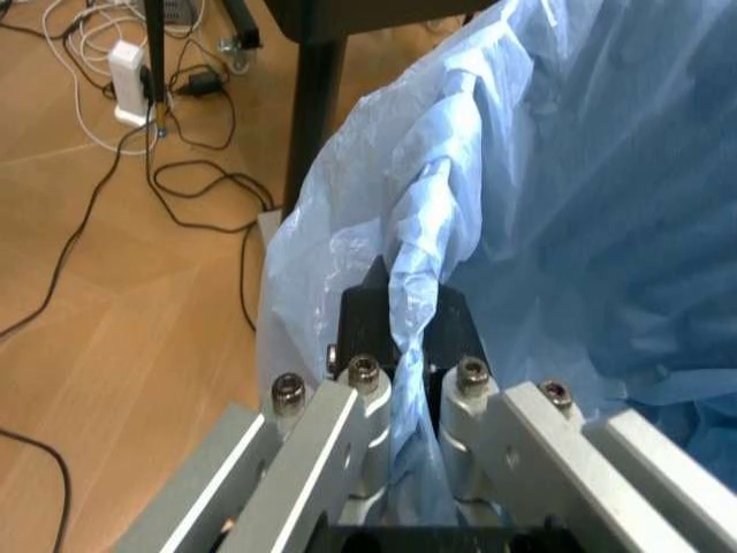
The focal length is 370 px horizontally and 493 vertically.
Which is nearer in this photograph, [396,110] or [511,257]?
[396,110]

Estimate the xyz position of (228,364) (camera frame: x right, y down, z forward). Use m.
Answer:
(-0.326, 0.151, 0.879)

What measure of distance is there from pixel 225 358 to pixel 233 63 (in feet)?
2.614

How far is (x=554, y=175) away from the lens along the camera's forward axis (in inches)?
7.01

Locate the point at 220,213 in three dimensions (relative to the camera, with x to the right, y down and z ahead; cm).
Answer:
(-40.9, -13.7, 104.3)

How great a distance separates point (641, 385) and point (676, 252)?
0.181ft

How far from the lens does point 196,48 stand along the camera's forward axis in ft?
4.240

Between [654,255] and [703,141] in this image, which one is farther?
[654,255]

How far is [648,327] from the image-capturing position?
197mm

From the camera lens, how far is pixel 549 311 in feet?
0.711

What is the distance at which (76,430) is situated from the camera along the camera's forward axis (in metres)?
0.746

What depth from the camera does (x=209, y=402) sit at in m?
0.833

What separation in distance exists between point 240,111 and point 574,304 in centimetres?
122.4

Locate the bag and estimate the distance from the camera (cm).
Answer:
(553, 173), 17.7 cm

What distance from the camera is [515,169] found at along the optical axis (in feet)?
0.542

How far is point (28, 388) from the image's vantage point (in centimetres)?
75.4

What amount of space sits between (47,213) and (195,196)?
338mm

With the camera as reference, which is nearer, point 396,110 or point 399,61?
point 396,110
